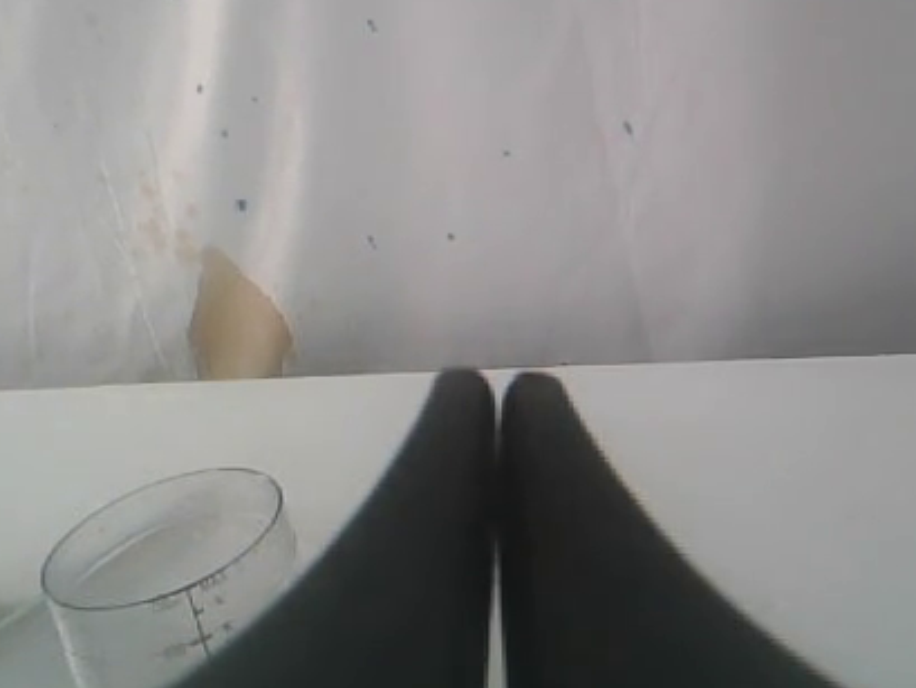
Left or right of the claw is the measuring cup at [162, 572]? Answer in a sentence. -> The lateral correction needed for the measuring cup at [162, 572] is to the left.
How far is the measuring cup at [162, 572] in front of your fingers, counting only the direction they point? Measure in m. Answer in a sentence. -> The gripper's remaining advance to be level with the measuring cup at [162, 572] is 0.284 meters.
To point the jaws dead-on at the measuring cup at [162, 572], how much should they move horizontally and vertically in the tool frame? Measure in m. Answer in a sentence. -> In the gripper's own frame, pointing the fingers straight at the measuring cup at [162, 572] calls for a shift of 0.133 meters left and 0.243 meters down.
